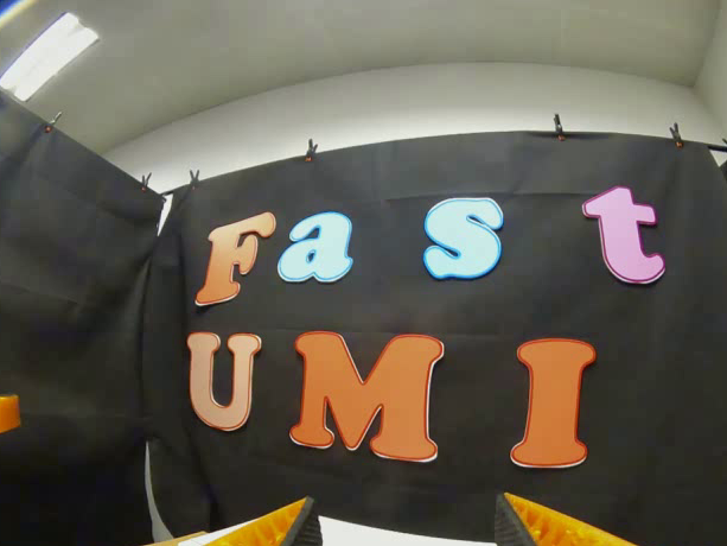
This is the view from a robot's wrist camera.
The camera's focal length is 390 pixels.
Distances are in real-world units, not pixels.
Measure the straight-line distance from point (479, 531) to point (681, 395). Best guess: 51.8 centimeters.
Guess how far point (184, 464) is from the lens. Looks like 91.2 centimeters.
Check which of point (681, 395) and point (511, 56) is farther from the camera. Point (511, 56) lies farther out.
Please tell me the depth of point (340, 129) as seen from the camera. Its depth is about 179.2 centimeters.
